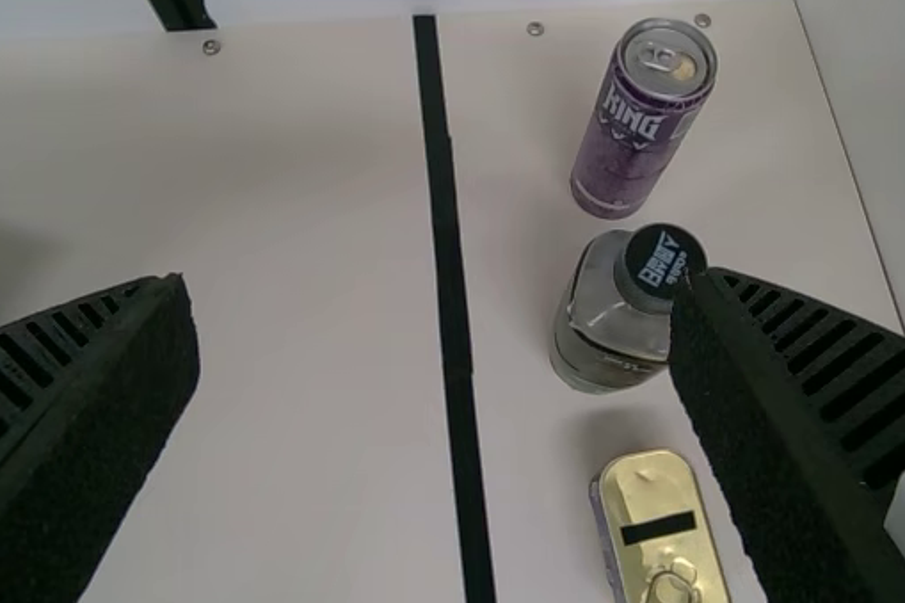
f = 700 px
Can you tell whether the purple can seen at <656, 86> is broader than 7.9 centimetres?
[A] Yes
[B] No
[B]
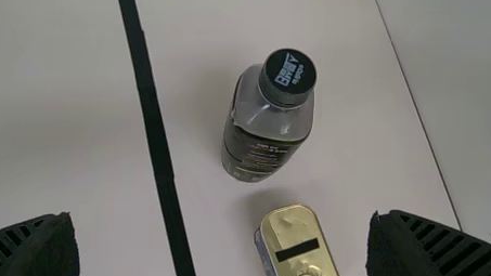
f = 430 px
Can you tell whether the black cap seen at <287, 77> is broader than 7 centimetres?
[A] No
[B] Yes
[A]
